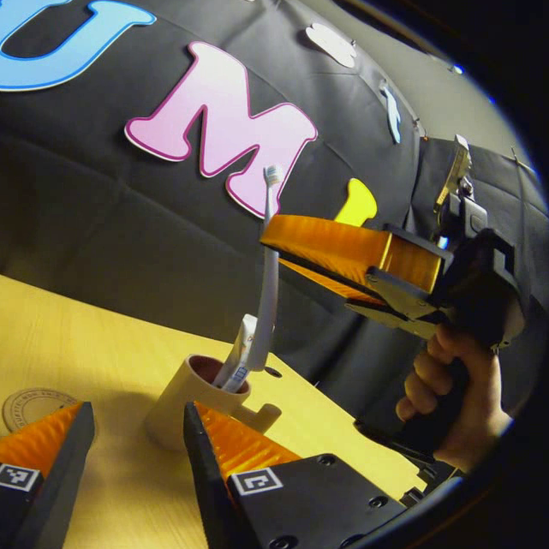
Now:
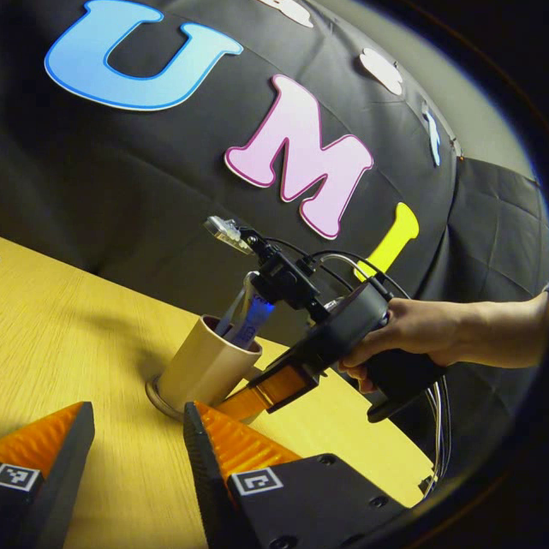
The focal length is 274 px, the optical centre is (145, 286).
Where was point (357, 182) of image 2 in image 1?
[298, 155]
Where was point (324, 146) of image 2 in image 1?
[253, 114]
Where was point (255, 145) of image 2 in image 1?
[163, 114]
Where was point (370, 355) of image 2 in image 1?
moved
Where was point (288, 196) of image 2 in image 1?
[209, 171]
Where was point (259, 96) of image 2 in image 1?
[171, 64]
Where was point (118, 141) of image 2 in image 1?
[7, 126]
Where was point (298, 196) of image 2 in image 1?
[222, 170]
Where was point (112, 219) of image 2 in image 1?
[6, 211]
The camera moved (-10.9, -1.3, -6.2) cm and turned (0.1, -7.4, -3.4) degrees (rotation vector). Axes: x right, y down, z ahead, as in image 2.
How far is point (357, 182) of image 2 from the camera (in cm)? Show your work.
Same point in image 1: (298, 155)
Lens distortion: too large to triangulate
Estimated depth ≈ 46.6 cm
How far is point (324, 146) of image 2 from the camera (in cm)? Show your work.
Same point in image 1: (253, 114)
Lens distortion: too large to triangulate
Estimated depth ≈ 42.5 cm
